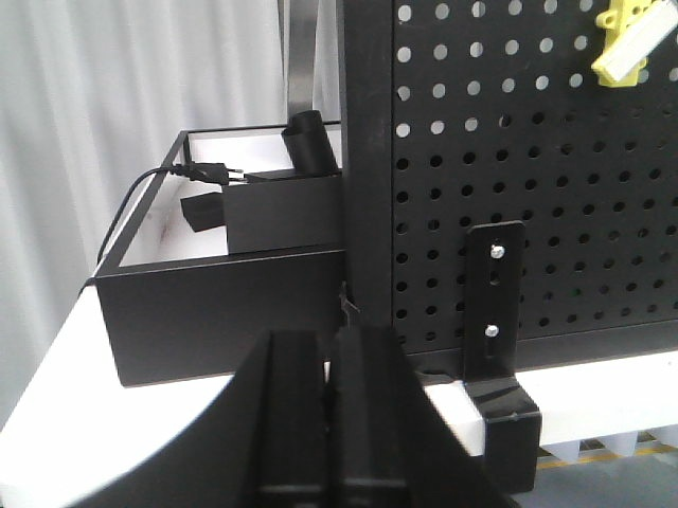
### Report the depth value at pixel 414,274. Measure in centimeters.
~26.4 centimeters

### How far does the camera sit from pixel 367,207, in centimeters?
~24.6 centimeters

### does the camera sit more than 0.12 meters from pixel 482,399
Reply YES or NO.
YES

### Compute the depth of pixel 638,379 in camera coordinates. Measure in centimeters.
~29.4 centimeters

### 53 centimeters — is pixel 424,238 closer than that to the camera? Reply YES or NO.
YES

